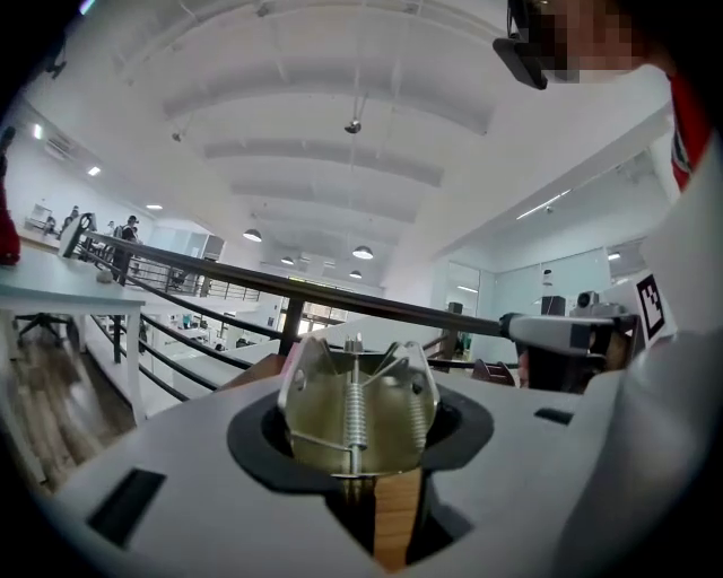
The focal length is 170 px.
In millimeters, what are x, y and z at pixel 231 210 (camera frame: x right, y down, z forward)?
(-4076, -2399, 4300)

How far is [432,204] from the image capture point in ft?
11.365

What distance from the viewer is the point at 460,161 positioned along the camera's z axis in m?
2.352

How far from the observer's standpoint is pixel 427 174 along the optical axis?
291.8 centimetres

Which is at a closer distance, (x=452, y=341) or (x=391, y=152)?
(x=452, y=341)

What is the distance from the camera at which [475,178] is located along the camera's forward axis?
1923 mm

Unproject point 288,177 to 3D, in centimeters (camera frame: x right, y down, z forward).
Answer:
(-179.8, -270.9, 360.5)

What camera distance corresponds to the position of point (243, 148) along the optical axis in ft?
8.586

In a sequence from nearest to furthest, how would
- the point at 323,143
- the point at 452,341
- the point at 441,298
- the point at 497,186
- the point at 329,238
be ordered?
1. the point at 497,186
2. the point at 452,341
3. the point at 323,143
4. the point at 441,298
5. the point at 329,238

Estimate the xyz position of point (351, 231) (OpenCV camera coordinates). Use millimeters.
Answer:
(-323, -1878, 5629)

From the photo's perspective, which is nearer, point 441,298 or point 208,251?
point 441,298

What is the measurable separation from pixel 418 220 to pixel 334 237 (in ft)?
10.067

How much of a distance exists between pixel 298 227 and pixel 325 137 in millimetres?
3685

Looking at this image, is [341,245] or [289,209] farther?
[341,245]

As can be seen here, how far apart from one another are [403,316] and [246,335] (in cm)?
898.7

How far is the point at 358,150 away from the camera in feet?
8.824

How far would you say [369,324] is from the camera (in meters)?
2.320

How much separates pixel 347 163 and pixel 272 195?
8.023ft

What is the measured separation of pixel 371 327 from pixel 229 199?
546.2 centimetres

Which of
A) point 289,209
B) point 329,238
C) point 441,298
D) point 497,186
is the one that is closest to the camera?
point 497,186

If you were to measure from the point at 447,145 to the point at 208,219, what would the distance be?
592.8 centimetres

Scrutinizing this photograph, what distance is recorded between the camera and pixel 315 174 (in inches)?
135.52

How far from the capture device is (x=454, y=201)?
2483 mm
